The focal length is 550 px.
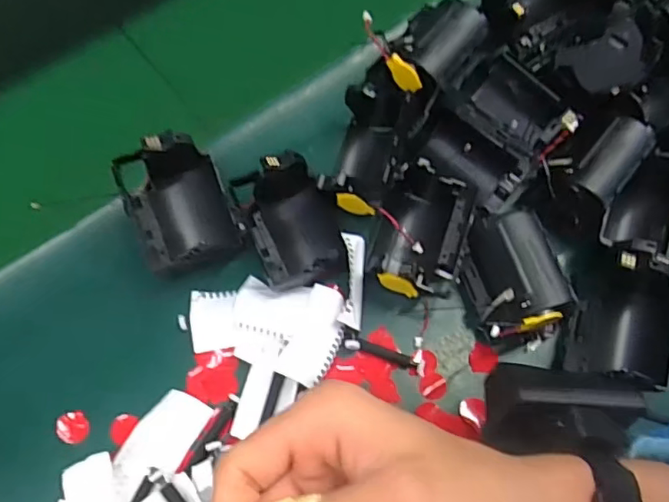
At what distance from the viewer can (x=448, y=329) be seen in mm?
326

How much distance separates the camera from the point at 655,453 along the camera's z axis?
10.04 inches

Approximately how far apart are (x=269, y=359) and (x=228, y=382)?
29 mm

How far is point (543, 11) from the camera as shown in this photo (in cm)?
40.6

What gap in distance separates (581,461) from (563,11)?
1.062ft

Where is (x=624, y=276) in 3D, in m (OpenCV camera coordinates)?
(0.173, 0.016, 0.320)

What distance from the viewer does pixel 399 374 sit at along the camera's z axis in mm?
314

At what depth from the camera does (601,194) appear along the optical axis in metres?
0.313

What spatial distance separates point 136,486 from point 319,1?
0.351 meters

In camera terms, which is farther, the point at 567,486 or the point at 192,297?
the point at 192,297

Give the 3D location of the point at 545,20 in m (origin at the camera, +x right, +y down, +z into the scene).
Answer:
(0.151, -0.162, 0.404)

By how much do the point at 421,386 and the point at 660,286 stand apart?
0.149 metres

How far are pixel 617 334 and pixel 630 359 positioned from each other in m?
0.017

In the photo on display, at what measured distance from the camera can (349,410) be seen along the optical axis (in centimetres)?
19.9

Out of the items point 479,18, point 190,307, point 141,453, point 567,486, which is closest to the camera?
point 567,486

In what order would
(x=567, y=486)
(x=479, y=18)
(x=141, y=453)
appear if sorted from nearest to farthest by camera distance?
(x=567, y=486) < (x=141, y=453) < (x=479, y=18)

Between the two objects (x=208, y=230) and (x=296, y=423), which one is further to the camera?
(x=208, y=230)

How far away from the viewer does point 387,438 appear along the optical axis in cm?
19.0

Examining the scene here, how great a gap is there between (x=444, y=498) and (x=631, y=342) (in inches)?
7.46

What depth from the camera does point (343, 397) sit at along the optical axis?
0.668ft

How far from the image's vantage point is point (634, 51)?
312mm

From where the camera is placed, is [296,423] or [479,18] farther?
[479,18]

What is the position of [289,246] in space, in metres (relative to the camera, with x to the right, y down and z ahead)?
(-0.026, -0.002, 0.333)
